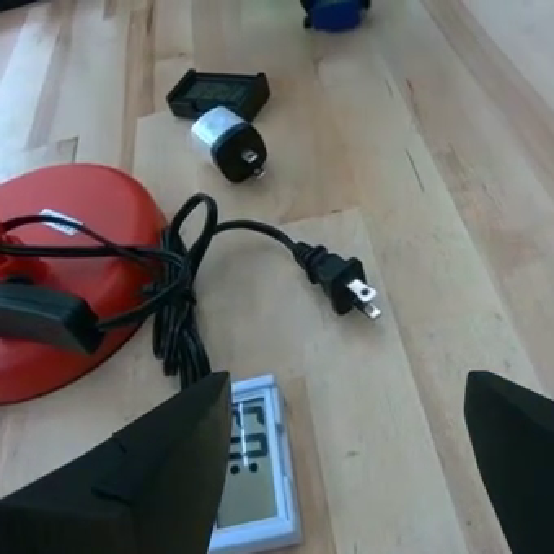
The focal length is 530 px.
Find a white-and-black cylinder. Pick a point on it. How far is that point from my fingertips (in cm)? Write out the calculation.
Where the fingertips would meet: pixel (353, 390), depth ≈ 11.0 cm
White-and-black cylinder: pixel (225, 139), depth ≈ 28.9 cm
Ahead = object depth - fingertip depth = 28.9 - 11.0 = 17.9 cm
Right of the fingertips ≈ -5.3 cm
Down from the fingertips ≈ -10.6 cm
Straight-line distance = √(ahead² + right² + down²) = √(17.9² + (-5.3)² + (-10.6)²) = 21.5 cm
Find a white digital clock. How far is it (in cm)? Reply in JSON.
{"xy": [251, 461], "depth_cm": 19.3}
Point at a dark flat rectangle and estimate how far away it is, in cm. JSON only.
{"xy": [217, 87], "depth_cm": 35.0}
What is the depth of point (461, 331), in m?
0.222
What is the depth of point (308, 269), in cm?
24.1
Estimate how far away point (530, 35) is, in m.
0.338
